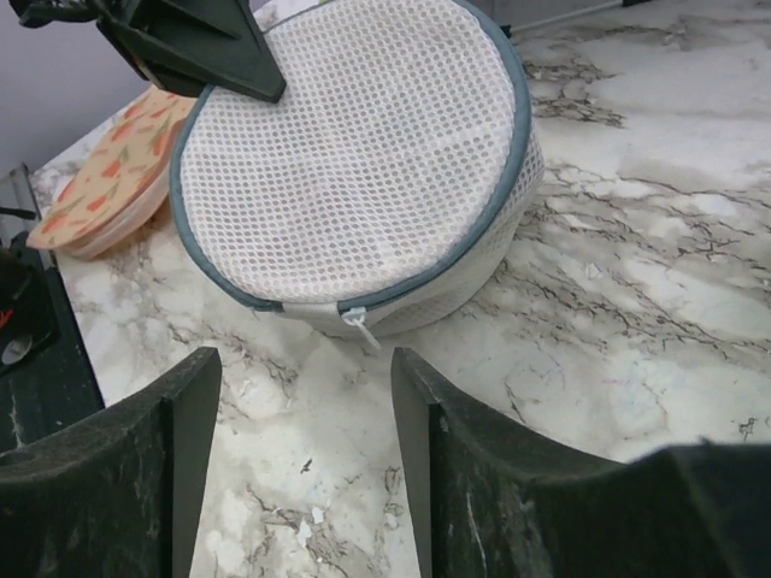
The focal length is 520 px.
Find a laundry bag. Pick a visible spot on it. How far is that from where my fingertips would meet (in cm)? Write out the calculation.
Where the fingertips would meet: at (302, 357), depth ≈ 14.9 cm
Laundry bag: at (353, 189), depth ≈ 22.4 cm
Ahead = object depth − fingertip depth = 22.4 − 14.9 = 7.5 cm
Right of the fingertips ≈ 1.8 cm
Down from the fingertips ≈ -6.2 cm
Distance = √(ahead² + right² + down²) = √(7.5² + 1.8² + (-6.2)²) = 9.9 cm
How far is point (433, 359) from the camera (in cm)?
28.3
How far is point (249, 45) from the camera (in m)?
0.255
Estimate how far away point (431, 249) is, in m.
0.197
